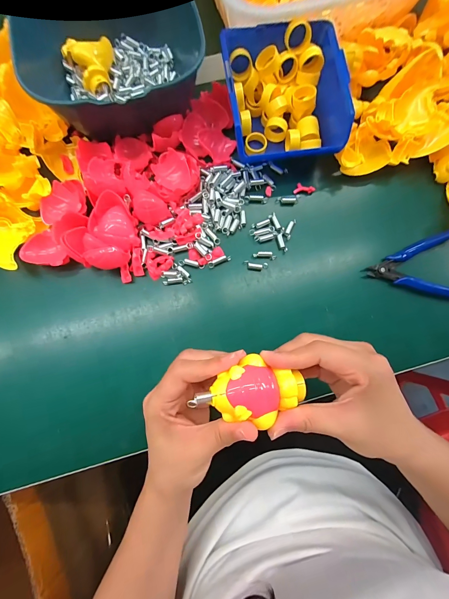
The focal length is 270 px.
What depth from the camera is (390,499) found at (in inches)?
12.34

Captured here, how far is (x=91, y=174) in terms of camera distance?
0.262 meters

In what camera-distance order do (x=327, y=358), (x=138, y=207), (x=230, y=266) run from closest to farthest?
(x=327, y=358) < (x=138, y=207) < (x=230, y=266)

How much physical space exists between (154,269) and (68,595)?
372 mm

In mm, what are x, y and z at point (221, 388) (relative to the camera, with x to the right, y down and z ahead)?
(-2, 60, 181)

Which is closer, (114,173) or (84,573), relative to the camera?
(114,173)

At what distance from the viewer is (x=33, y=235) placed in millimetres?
281

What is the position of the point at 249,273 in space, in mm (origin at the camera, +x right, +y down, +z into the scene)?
(28, -29, 300)

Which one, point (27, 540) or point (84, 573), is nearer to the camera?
point (27, 540)

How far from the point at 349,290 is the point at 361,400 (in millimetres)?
143

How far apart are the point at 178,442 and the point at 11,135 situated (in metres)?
0.347

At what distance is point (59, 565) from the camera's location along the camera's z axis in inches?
11.87

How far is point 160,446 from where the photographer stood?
201 mm

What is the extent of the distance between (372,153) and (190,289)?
0.269 m

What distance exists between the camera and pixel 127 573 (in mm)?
231

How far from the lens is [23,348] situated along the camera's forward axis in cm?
27.8

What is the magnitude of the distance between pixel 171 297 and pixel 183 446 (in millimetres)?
148

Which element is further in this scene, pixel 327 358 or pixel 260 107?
pixel 260 107

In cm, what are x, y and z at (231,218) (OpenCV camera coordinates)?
(0.7, -9.1, 30.2)

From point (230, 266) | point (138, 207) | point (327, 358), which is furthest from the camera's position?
point (230, 266)

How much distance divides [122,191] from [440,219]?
13.96 inches

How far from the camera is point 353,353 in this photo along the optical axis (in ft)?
0.605

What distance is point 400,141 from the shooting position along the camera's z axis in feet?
0.991
